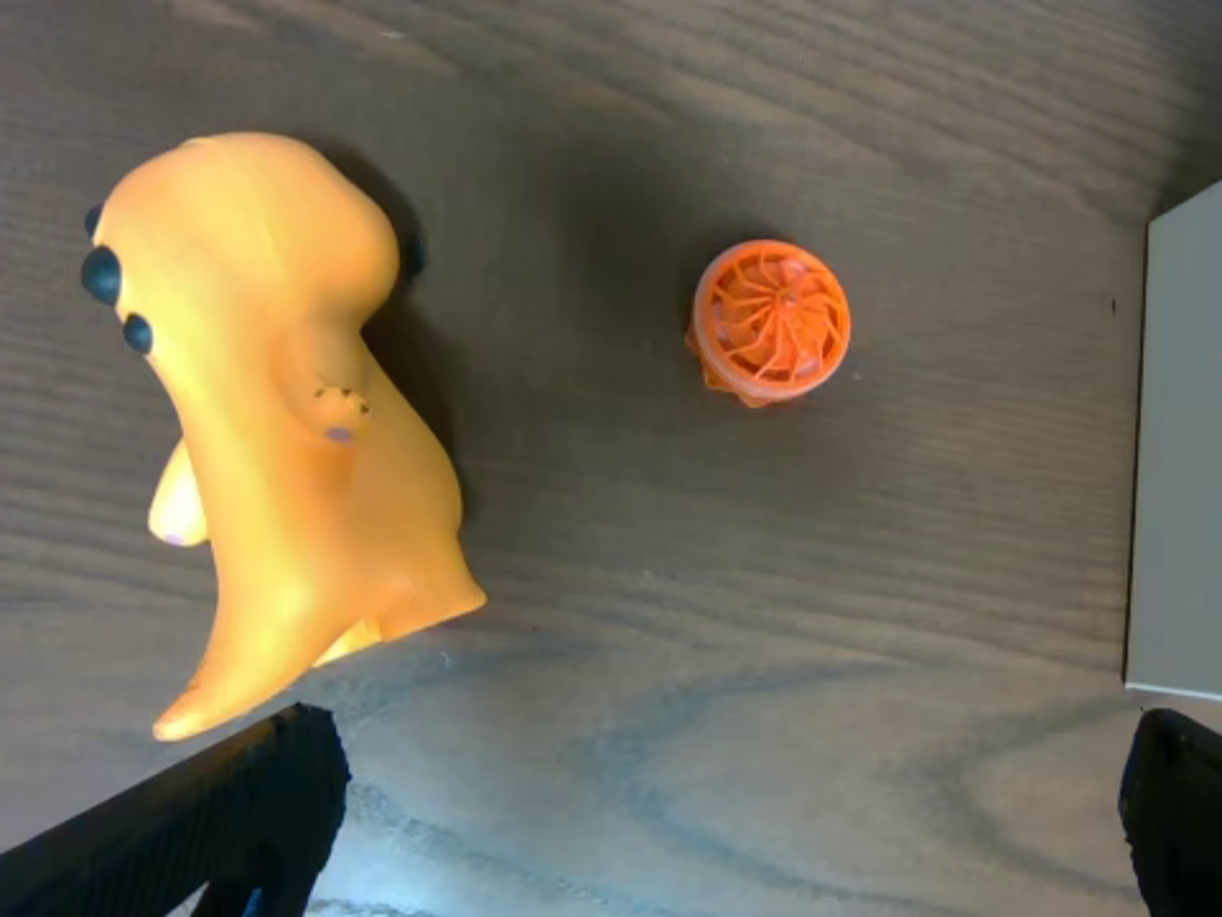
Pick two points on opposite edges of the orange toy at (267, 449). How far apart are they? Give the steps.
True size ≈ 12.9 cm
Edges: (192, 141), (320, 663)
Size in pixels = √((320 − 192)² + (663 − 141)²) = 537 px
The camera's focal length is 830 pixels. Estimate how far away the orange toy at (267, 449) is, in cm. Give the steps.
Distance from the camera = focal length × true size ÷ size in pixels = 830 × 12.9 ÷ 537 = 19.9 cm
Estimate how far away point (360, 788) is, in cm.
23.5
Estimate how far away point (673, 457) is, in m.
0.273
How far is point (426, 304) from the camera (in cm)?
26.1
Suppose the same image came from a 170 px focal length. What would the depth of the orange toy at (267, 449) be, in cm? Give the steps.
Distance from the camera = focal length × true size ÷ size in pixels = 170 × 12.9 ÷ 537 = 4.1 cm
